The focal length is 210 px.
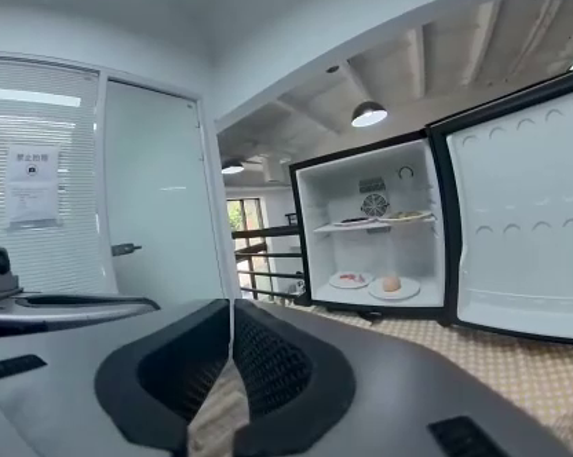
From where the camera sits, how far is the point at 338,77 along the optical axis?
11.064 ft

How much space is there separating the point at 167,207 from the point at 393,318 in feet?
5.045

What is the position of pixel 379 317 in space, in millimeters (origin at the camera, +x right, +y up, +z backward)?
(278, -261, -606)

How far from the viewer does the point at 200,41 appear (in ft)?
5.523

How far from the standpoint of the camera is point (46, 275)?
0.694 metres

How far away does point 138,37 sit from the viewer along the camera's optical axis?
1.076 m

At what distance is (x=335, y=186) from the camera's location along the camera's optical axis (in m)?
0.807

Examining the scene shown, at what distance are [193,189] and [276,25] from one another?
1687 millimetres

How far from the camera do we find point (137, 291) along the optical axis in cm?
118.8

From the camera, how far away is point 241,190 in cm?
459.6

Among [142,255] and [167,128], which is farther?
[167,128]

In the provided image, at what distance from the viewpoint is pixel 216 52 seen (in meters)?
1.764

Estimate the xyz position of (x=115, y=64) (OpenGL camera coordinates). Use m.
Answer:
(-1.283, 1.286, -0.951)

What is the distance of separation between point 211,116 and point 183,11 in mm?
1504

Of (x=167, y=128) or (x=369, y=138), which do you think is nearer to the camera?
(x=167, y=128)

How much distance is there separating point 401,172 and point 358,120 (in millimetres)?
2420

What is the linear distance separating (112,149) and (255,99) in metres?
1.287

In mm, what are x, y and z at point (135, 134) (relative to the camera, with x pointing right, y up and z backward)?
(-1116, 702, -1190)

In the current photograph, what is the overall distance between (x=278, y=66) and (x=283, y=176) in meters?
4.039

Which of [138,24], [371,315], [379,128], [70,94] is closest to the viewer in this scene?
[371,315]

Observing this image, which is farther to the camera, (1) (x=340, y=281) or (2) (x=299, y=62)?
(2) (x=299, y=62)

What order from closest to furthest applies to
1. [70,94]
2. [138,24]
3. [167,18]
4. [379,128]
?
[70,94]
[138,24]
[167,18]
[379,128]

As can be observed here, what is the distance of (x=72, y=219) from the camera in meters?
0.826
